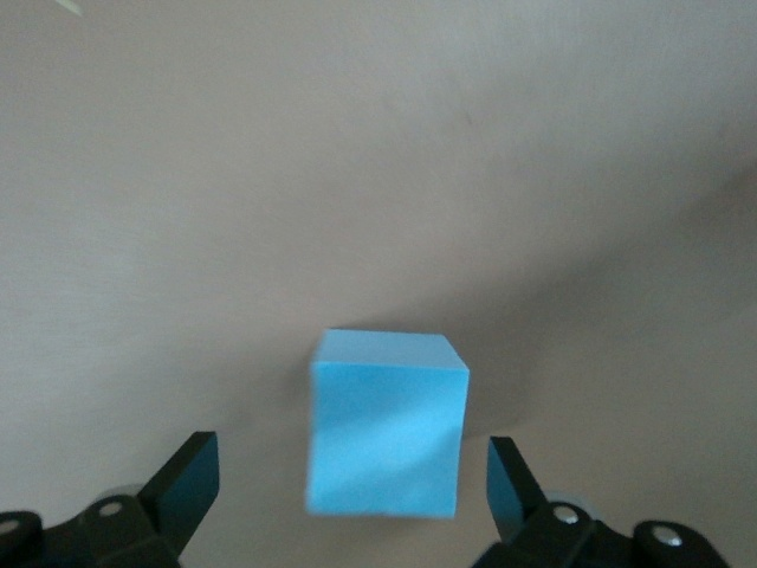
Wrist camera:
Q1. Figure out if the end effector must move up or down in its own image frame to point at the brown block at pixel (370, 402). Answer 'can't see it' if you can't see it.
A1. can't see it

Q2. Where in the image can you see a blue block? Answer 'can't see it' if you can't see it.
A2. (386, 426)

